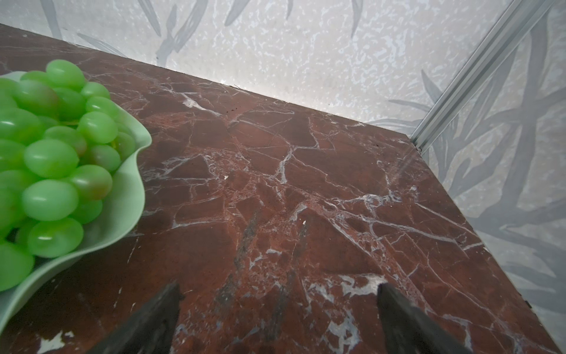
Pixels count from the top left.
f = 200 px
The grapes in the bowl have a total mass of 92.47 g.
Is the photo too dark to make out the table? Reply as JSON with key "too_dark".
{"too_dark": false}
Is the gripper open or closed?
It's open.
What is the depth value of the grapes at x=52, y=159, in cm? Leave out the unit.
9.7
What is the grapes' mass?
92.47 g
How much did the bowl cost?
I can't tell the bowl's price from the photo.
